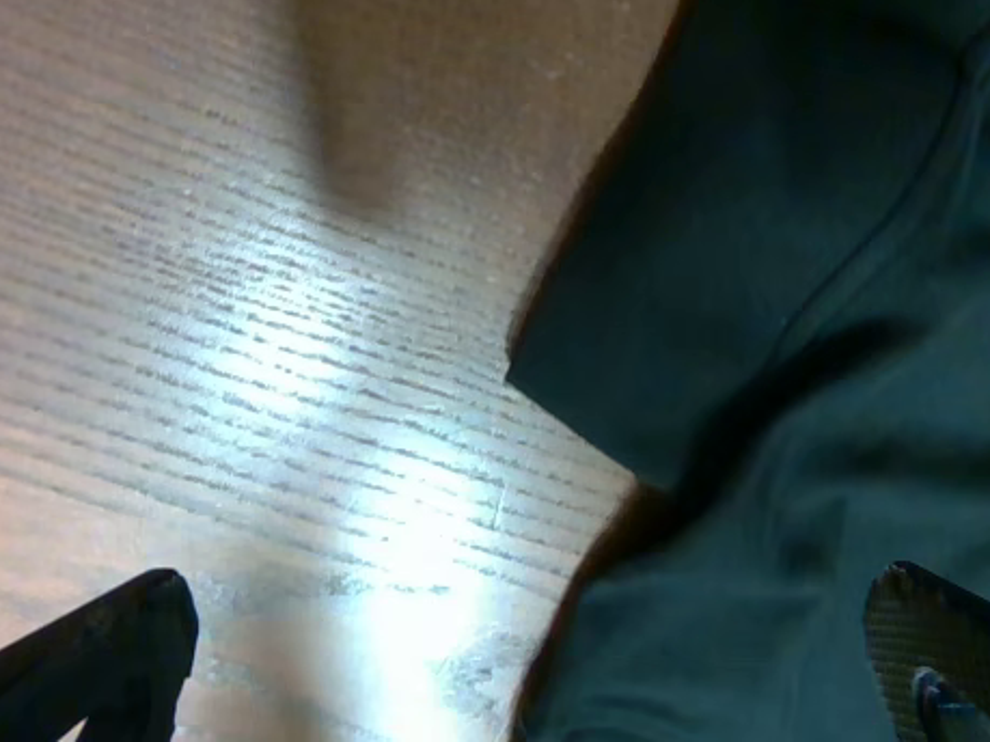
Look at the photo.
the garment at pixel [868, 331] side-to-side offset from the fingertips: 92 mm right.
